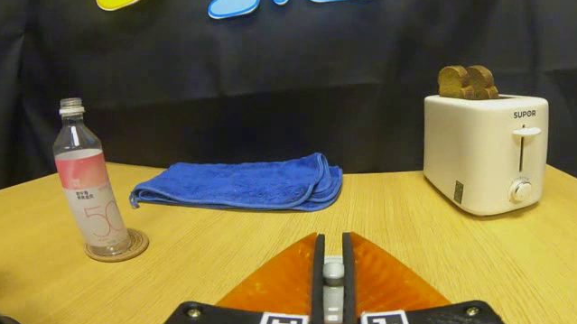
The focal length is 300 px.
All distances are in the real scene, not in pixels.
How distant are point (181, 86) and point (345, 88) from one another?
332 millimetres

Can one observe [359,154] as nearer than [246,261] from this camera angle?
No

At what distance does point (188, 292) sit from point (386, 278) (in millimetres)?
207

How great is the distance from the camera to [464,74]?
0.325 m

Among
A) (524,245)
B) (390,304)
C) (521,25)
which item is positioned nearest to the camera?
(390,304)

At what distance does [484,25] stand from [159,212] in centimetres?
68.7

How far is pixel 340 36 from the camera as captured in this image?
0.463 m

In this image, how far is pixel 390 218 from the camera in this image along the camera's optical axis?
35.5cm

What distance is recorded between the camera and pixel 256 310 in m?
0.094

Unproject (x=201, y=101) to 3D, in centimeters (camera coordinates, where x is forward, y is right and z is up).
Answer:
(55.6, -17.8, 13.1)

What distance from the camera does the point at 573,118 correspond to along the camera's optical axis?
380 millimetres

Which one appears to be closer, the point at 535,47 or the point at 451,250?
the point at 451,250

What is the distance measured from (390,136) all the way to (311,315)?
46.4cm

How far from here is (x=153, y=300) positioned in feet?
0.725

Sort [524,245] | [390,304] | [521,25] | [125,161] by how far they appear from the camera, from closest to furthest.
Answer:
[390,304]
[524,245]
[521,25]
[125,161]

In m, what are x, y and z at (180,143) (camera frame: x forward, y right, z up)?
(0.597, -0.235, 0.038)

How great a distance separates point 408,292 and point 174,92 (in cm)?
58.6

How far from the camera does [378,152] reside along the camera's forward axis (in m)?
0.518

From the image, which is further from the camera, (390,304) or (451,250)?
(451,250)

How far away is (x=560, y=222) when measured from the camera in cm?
23.0

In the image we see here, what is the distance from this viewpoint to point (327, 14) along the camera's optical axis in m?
0.455

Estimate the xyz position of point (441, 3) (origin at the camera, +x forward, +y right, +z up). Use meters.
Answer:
(0.403, 0.278, 0.326)

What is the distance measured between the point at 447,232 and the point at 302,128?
0.330 metres
